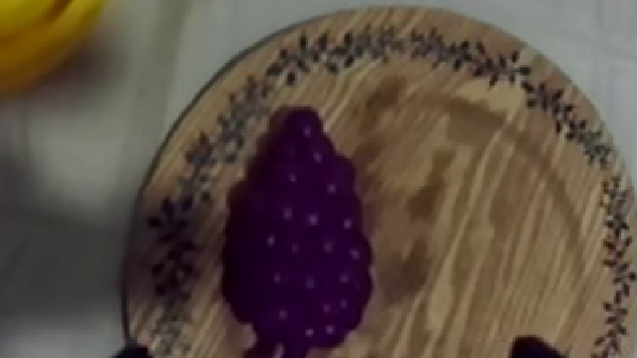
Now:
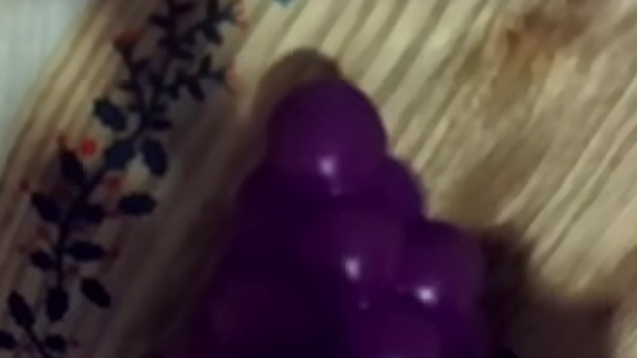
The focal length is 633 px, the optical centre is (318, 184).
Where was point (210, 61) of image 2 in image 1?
[263, 105]
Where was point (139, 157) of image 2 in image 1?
[233, 139]
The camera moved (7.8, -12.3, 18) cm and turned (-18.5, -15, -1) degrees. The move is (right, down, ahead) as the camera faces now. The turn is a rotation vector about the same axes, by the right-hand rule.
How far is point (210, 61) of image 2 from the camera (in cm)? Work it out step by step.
Same point in image 1: (263, 105)
Lens distortion: small
Without the rotation = (263, 105) rotated by (18.5, 15, 1) degrees = (438, -123)
Shift in x = 438 - 210 = 228 px
Pixels from centre = 438 - 318 = 120 px
Depth = (focal length * move right - pixels from centre * move ahead) / shift = (633 * 7.8 - 120 * 18) / 228 = (4937.4 - 2160) / 228 = 2777.4 / 228 = 12.2 cm
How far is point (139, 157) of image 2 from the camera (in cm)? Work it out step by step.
Same point in image 1: (233, 139)
Lens distortion: small
Without the rotation = (233, 139) rotated by (18.5, 15, 1) degrees = (404, -80)
Shift in x = 404 - 139 = 265 px
Pixels from centre = 404 - 318 = 86 px
Depth = (focal length * move right - pixels from centre * move ahead) / shift = (633 * 7.8 - 86 * 18) / 265 = (4937.4 - 1548) / 265 = 3389.4 / 265 = 12.8 cm
